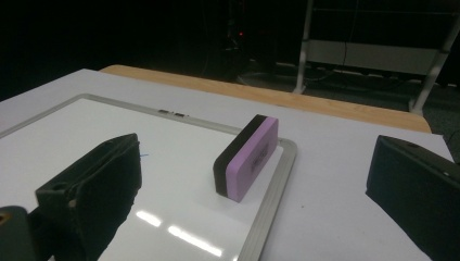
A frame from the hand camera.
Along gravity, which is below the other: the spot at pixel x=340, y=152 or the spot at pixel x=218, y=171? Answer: spot at pixel x=340, y=152
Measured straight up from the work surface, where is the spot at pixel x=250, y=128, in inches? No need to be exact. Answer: 2
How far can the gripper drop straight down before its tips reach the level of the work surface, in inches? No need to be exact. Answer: 6
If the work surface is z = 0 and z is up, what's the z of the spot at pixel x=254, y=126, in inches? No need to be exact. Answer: 2
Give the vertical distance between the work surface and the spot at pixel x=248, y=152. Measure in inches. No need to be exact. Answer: 2
